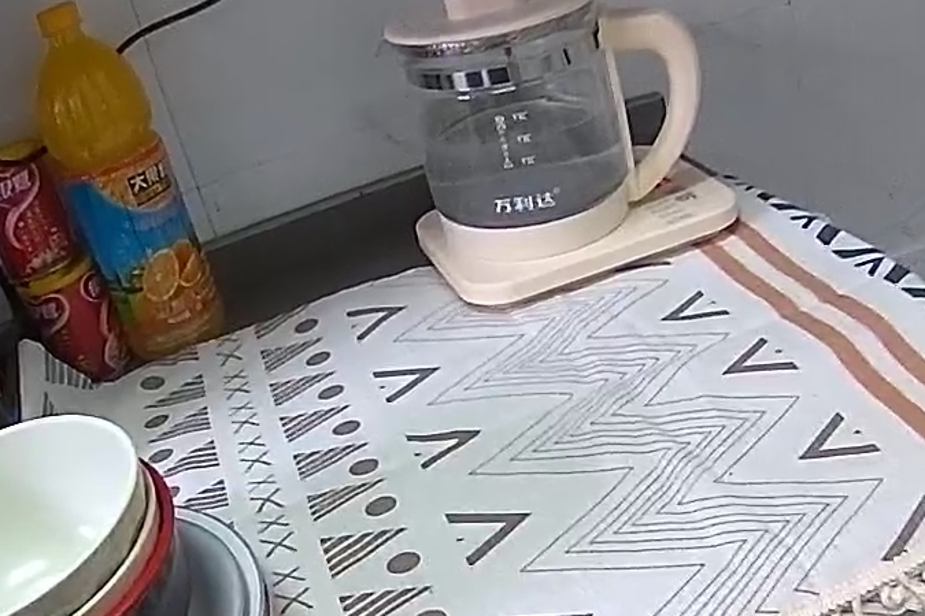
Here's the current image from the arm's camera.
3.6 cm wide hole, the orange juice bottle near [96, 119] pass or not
no
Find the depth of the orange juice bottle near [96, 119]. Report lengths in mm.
684 mm
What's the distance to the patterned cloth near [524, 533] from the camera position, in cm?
54.2 cm
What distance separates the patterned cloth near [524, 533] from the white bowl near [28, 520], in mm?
262 mm
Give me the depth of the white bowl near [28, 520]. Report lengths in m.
0.508 m
